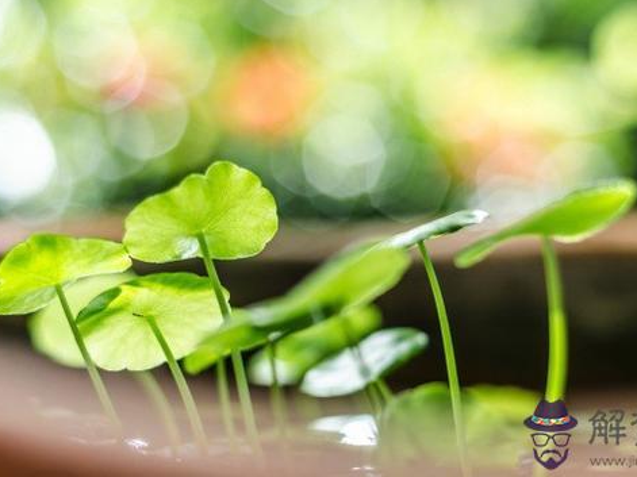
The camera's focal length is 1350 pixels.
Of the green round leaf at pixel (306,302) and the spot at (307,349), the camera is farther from the spot at (307,349).
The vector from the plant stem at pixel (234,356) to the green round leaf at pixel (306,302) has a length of 37 mm.
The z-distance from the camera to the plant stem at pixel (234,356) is 291 mm.
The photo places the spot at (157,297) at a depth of 288 mm.
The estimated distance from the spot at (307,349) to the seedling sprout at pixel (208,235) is 61 mm.
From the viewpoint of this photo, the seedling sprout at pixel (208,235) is 293 mm away.
